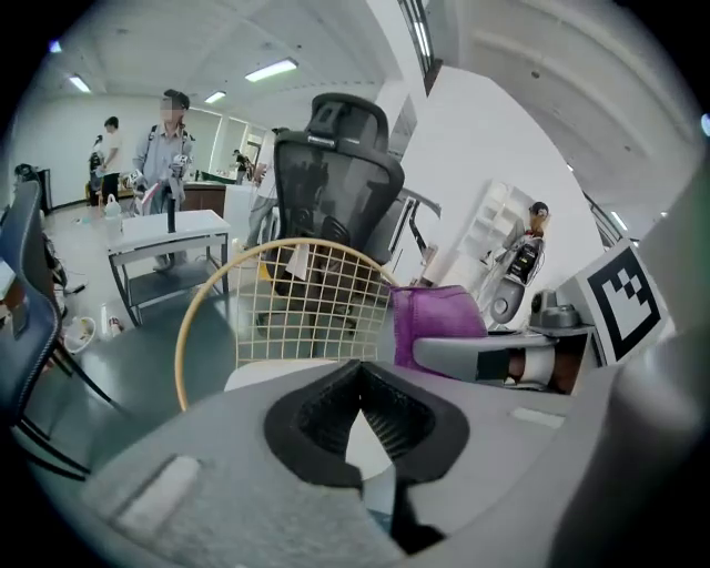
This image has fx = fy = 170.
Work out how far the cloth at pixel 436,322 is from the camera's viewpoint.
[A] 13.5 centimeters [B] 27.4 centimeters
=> [A] 13.5 centimeters
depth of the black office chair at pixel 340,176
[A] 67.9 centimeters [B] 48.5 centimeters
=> [B] 48.5 centimeters
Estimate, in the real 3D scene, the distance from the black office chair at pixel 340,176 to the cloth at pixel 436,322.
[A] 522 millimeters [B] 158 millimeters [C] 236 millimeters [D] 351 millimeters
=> [A] 522 millimeters
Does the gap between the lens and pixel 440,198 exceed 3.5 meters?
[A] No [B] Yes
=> [A] No
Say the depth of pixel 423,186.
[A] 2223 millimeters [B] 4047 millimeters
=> [A] 2223 millimeters
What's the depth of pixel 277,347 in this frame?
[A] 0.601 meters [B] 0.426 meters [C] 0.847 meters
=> [C] 0.847 meters
